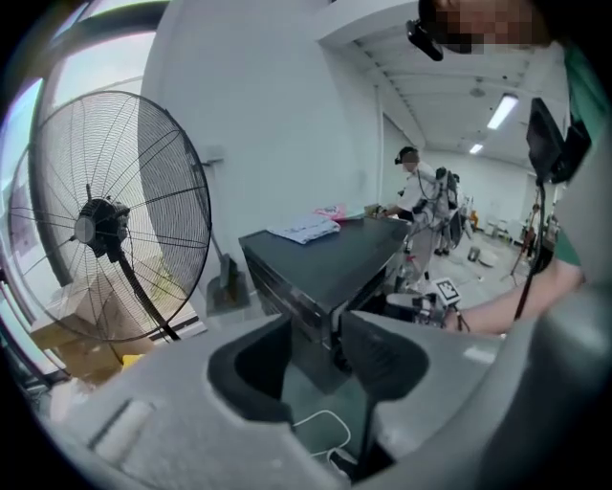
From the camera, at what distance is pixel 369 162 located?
1530 millimetres

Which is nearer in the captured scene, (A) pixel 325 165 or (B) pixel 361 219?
(B) pixel 361 219

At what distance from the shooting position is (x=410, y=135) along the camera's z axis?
8.751ft

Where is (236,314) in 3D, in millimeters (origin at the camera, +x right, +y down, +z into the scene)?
(-361, 353, 603)

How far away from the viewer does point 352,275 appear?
303mm

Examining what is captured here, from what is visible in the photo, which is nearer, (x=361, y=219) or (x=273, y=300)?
(x=273, y=300)

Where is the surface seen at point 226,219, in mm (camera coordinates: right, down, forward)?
(-464, -116, 710)

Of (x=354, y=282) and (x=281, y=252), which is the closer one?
(x=354, y=282)

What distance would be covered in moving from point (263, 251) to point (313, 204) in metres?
0.777

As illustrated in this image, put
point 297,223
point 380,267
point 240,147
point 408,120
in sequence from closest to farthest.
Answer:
1. point 380,267
2. point 297,223
3. point 240,147
4. point 408,120

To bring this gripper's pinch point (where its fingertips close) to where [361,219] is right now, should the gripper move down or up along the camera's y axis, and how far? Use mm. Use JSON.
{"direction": "up", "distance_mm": 156}

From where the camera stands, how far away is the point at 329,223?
541 mm

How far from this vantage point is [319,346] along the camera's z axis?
284 millimetres

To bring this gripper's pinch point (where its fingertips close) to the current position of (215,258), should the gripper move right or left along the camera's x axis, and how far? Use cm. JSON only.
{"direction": "left", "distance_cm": 52.6}

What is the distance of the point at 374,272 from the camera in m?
0.305

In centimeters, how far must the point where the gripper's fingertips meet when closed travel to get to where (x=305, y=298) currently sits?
15.8

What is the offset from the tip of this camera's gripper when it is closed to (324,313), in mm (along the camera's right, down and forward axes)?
(13, 67, 115)

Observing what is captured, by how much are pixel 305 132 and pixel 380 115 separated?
1409mm

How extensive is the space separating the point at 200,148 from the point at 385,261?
0.885 m

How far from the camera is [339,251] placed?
404 millimetres

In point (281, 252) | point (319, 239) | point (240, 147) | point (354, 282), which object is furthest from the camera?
point (240, 147)

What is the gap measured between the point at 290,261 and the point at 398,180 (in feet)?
11.184

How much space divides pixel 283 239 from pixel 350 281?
0.292 m

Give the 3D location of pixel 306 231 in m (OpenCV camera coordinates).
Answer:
(-0.019, -0.035, 0.505)

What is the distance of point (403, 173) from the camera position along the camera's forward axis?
294.6 cm

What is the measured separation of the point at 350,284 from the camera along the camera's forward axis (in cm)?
27.6

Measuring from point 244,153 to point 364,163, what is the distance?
1.321 metres
